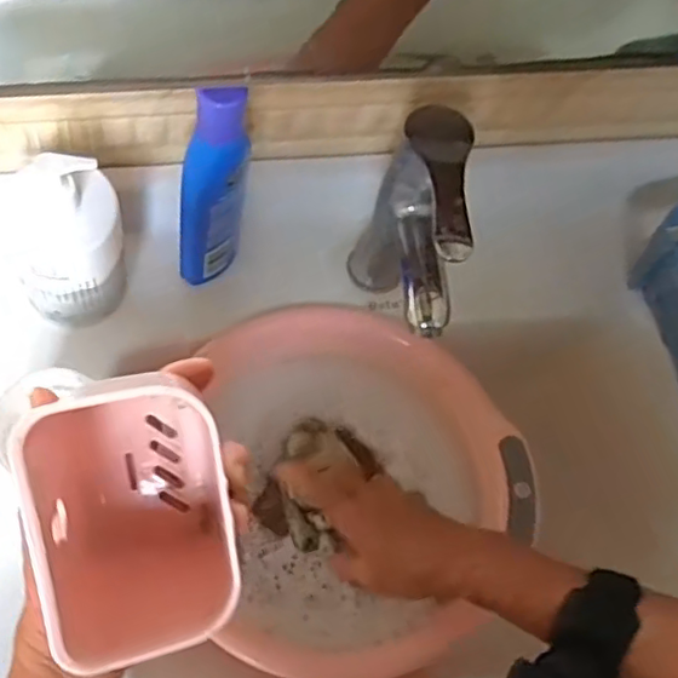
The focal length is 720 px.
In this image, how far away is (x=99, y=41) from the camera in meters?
0.721

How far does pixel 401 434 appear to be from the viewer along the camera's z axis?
0.613 metres

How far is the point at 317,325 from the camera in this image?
24.46 inches

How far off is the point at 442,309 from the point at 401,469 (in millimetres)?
153

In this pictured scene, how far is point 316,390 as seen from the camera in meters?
0.619

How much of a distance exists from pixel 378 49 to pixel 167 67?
0.796ft

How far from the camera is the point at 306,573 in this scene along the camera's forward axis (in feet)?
1.808

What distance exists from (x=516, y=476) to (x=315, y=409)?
0.553 ft

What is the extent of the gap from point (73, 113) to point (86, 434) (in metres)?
0.325

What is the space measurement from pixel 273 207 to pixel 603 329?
0.317 meters

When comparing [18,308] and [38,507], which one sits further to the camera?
[18,308]

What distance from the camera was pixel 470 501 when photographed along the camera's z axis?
0.595 meters

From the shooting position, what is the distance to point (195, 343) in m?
0.593

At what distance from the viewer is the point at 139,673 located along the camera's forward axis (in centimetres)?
45.7

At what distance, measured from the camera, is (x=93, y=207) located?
1.642 ft

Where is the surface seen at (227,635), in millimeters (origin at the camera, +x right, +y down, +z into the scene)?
(-85, 221, 501)

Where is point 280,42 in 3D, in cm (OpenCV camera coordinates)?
(-7.5, -31.3, 82.8)

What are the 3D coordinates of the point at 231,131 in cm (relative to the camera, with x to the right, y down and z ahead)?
(-7.5, -13.0, 47.9)

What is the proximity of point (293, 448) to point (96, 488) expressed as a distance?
284 mm
